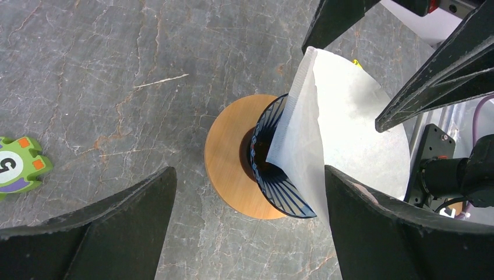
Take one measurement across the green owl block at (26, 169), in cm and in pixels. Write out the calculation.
Real span ~ 5.2 cm
Edge pixels: (26, 137), (26, 191)
Span in pixels = 191 - 137 = 54 px
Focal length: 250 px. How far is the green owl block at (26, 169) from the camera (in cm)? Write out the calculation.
Distance from the camera = focal length * real span / span in pixels = 250 * 5.2 / 54 = 24.1 cm
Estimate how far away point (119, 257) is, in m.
0.09
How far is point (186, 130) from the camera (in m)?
0.31
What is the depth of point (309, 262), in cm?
33.8
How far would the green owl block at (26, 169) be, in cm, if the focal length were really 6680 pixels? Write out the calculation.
Distance from the camera = focal length * real span / span in pixels = 6680 * 5.2 / 54 = 643.3 cm
